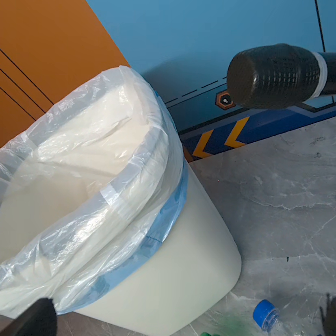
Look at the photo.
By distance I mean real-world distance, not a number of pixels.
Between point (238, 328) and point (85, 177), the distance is 0.318 m.
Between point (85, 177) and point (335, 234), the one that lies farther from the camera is point (85, 177).
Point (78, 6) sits 0.446 m from the camera.
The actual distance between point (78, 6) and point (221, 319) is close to 0.510 m.
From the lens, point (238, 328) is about 0.391 m away.
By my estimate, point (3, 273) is 0.227 m from the camera.
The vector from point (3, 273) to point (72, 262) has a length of 0.051 m.
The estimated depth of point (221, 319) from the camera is 0.410 m.
